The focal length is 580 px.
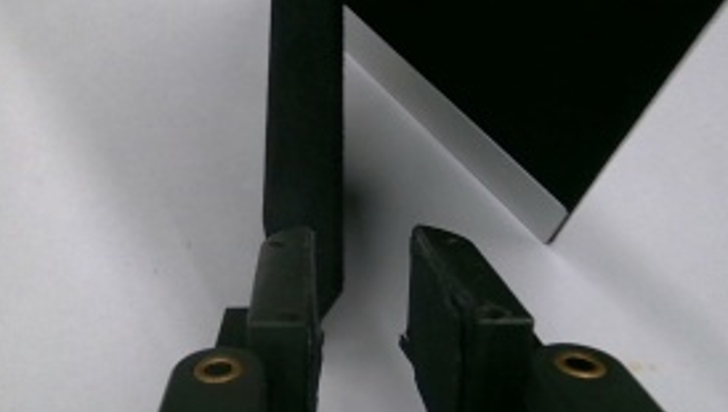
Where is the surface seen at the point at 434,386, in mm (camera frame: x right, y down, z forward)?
(10, 27, 87)

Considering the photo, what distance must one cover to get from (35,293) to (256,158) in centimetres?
8.2

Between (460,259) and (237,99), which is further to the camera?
(237,99)

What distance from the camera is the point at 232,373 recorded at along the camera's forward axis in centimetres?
6.8

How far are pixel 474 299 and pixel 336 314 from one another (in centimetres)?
9.8

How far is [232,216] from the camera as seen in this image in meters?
0.185

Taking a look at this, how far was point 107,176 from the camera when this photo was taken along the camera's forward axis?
7.30 inches

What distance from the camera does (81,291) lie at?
16.5 centimetres

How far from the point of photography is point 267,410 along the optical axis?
0.066 meters

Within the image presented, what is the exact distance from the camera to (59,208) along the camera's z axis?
6.98 inches

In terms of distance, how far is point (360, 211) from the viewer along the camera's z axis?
19.2 cm

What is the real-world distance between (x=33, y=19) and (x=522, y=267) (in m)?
0.203

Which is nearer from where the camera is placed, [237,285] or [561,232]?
[237,285]

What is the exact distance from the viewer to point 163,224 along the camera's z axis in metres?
0.180

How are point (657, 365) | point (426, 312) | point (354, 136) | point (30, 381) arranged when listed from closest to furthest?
point (426, 312) → point (30, 381) → point (657, 365) → point (354, 136)

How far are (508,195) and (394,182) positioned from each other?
0.124 ft

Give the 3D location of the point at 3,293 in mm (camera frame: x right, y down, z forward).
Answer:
(-106, 26, 160)

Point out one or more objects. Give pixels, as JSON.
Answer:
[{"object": "leg", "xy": [304, 75]}, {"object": "panel", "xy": [548, 35]}]
